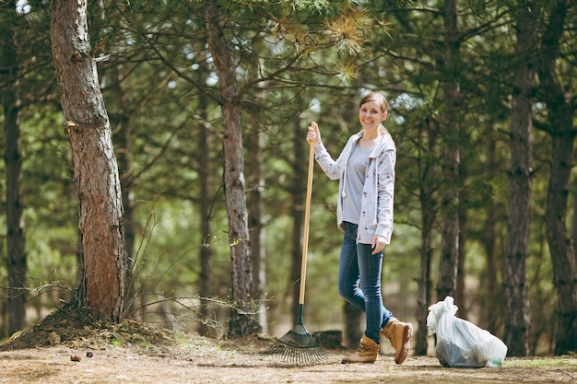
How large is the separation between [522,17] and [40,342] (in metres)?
6.75

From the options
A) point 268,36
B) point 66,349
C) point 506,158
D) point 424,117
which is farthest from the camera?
point 506,158

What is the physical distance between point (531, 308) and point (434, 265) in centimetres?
1162

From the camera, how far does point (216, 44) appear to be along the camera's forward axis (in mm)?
14797

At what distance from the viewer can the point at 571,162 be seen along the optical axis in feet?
62.9

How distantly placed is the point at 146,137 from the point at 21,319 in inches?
180

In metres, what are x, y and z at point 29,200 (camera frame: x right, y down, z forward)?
(-4.61, 0.15, 26.48)

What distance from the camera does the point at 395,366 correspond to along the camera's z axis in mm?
11172

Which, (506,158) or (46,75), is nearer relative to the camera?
(46,75)

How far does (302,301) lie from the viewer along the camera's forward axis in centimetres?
1132

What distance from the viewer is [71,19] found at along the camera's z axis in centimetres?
1209

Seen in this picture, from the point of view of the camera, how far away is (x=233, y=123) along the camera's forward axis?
595 inches

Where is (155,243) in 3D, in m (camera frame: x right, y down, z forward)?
(-3.30, 1.28, 37.00)

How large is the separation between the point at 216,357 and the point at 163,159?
50.1 feet

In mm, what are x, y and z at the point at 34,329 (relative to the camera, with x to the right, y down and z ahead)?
(-2081, 1125, 12227)

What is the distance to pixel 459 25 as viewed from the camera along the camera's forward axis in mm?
19672

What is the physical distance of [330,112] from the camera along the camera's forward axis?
2519 centimetres

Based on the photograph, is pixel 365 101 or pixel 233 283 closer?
pixel 365 101

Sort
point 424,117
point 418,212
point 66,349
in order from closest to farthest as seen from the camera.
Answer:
1. point 66,349
2. point 424,117
3. point 418,212

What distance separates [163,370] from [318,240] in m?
21.1

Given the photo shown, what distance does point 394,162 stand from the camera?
35.5 feet

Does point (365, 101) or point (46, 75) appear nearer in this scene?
point (365, 101)

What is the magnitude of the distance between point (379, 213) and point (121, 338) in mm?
2834
